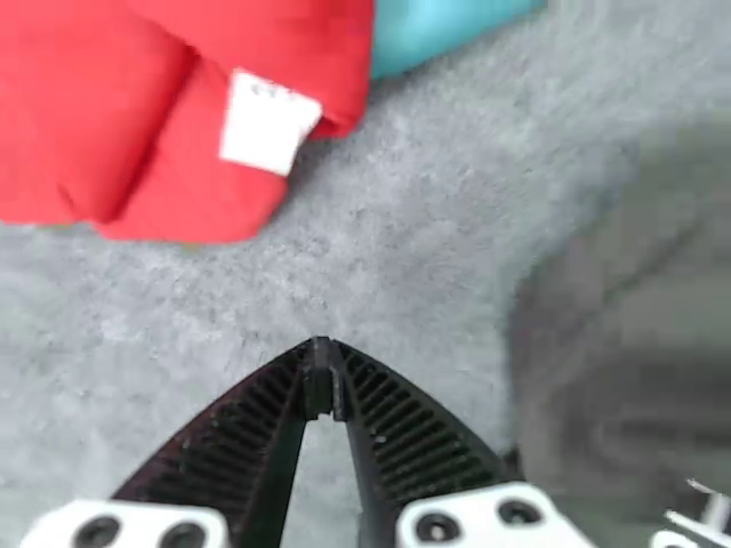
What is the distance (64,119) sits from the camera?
0.11 meters

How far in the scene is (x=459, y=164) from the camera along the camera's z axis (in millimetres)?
141

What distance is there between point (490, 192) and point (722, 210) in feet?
0.21

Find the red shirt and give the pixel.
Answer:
[137, 103]

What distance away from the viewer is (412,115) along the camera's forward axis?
13.5 cm

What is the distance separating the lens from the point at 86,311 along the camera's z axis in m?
0.16

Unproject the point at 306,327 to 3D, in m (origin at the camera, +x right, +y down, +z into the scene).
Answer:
(-0.015, 0.018, 0.162)

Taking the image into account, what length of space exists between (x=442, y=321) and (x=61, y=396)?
0.13 m

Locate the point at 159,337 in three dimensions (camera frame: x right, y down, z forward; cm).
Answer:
(-6.1, 2.2, 16.4)

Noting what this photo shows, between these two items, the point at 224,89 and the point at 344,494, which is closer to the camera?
the point at 224,89

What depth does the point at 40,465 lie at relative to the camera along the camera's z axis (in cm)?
18.6

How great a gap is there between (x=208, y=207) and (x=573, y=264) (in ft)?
0.34

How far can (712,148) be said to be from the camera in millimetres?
138

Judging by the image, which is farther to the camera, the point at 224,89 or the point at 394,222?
the point at 394,222

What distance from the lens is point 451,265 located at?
0.15 meters

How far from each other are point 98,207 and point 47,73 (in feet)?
0.10

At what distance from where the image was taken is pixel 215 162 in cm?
11.9

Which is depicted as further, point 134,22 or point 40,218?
point 40,218
